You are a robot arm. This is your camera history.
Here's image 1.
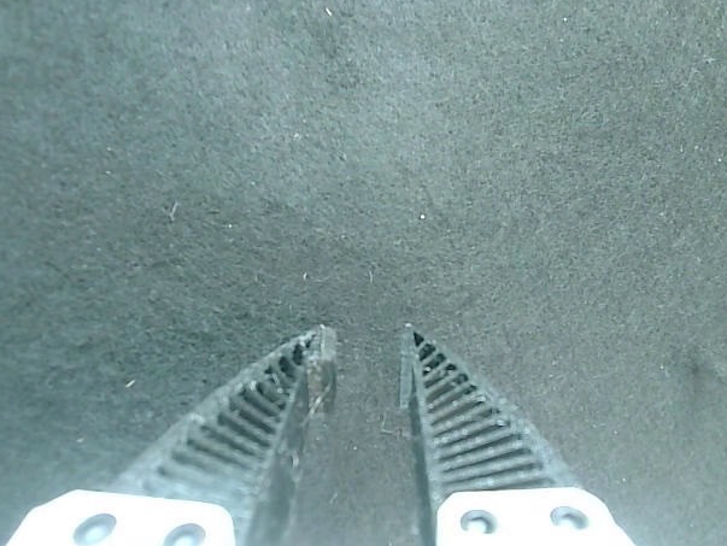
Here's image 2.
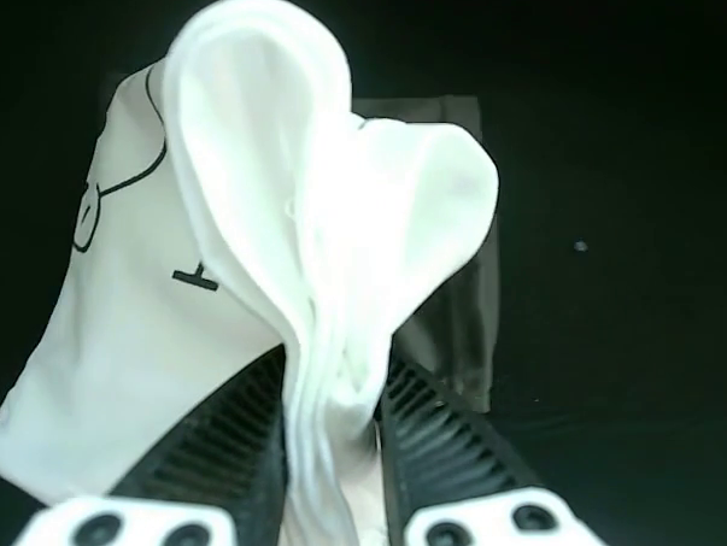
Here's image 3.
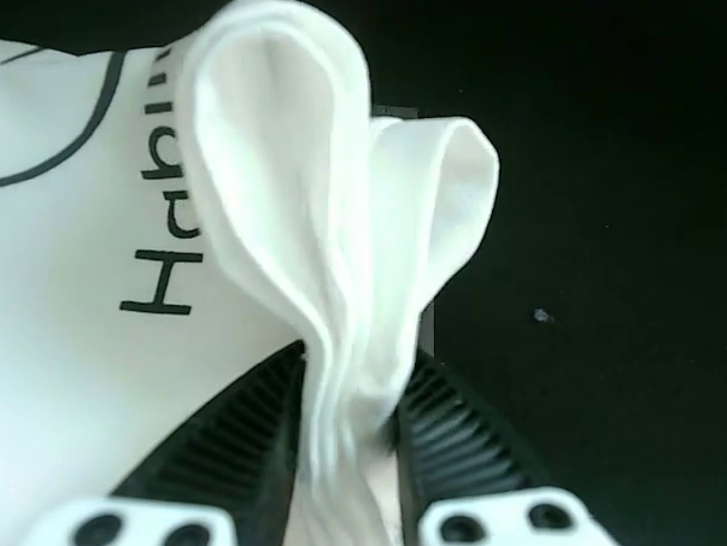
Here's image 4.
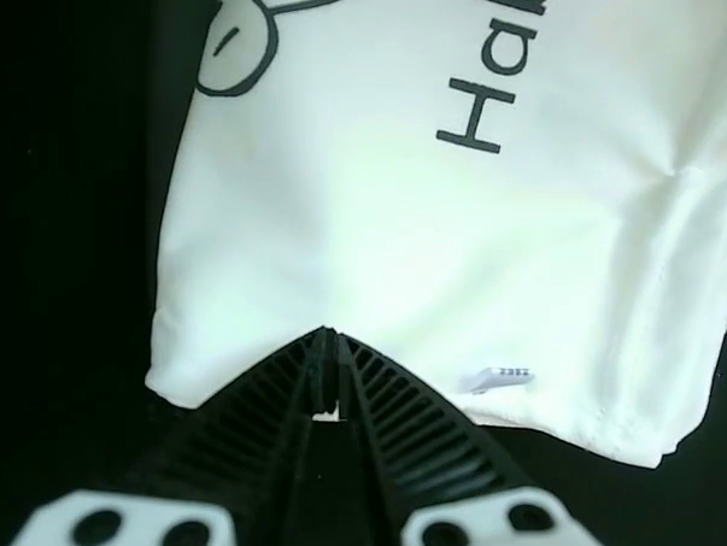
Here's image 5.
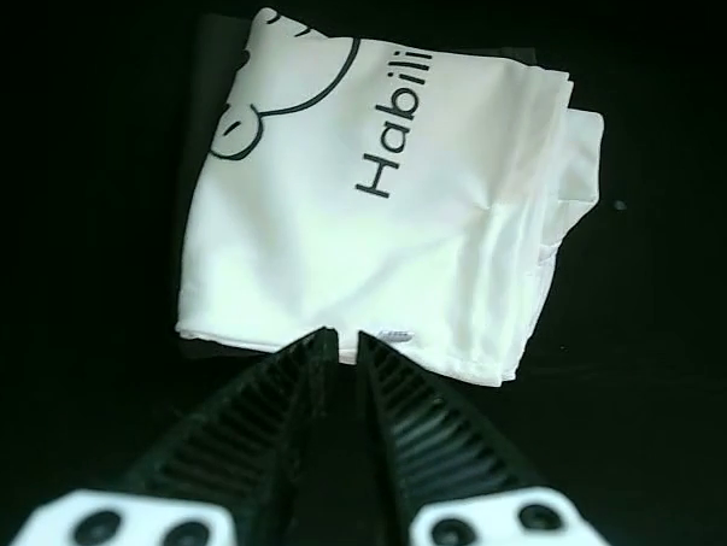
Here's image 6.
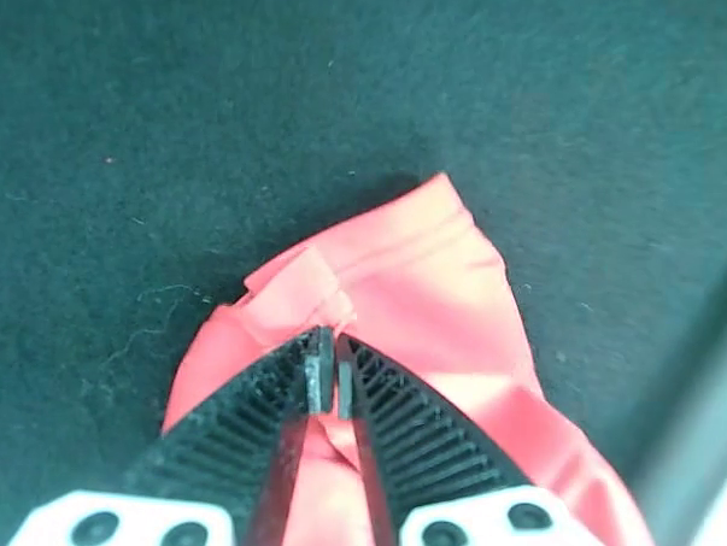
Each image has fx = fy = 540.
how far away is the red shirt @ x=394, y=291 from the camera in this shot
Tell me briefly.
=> Somewhere near 143 mm.
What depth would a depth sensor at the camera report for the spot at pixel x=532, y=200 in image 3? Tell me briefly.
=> Approximately 246 mm.
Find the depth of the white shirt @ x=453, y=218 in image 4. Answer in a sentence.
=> That's 147 mm.
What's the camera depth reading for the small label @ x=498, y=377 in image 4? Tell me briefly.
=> Maybe 151 mm.
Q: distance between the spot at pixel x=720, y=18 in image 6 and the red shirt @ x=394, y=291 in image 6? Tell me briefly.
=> Approximately 118 mm.
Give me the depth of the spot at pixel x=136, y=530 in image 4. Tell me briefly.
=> Somewhere near 72 mm.
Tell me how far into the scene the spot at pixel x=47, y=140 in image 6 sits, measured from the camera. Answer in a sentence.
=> The camera is 152 mm from the spot at pixel x=47, y=140 in image 6.
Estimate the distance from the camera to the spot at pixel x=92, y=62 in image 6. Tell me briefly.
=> 147 mm or so.
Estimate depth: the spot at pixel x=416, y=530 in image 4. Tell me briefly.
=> Close to 75 mm.
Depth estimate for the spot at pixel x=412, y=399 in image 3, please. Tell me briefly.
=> Around 106 mm.
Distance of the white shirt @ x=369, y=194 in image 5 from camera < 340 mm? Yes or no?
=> Yes
